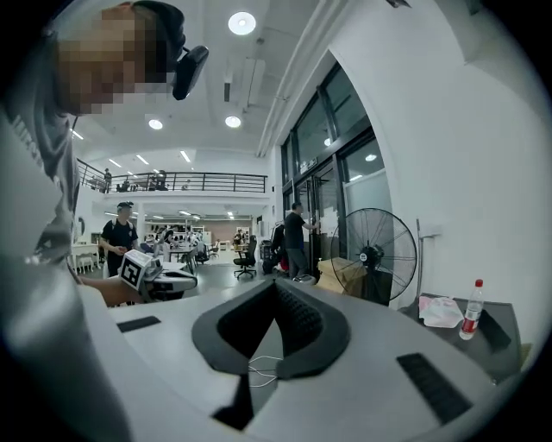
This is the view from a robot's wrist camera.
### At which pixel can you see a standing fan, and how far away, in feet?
(x=375, y=255), 2.9 feet

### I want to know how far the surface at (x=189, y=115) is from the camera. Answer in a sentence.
The camera is separated from the surface at (x=189, y=115) by 10.3 feet.

